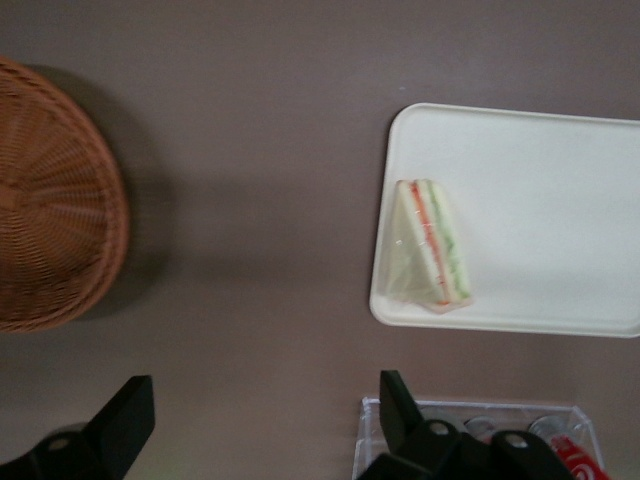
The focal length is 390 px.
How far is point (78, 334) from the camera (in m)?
0.496
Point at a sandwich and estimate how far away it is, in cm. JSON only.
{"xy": [430, 244], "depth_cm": 40.8}
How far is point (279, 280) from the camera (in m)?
0.480
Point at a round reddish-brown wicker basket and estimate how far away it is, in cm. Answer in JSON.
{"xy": [50, 199], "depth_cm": 43.3}
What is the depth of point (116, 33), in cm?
39.9
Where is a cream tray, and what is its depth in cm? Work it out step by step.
Position in the image: (560, 211)
Edges: (504, 330), (515, 112)
Size in pixels = √((515 - 504)² + (330 - 112)²) = 218 px
Actual size ≈ 26.8 cm
Distance from the camera = focal length · actual size / size in pixels = 390 · 26.8 / 218 = 47.9 cm
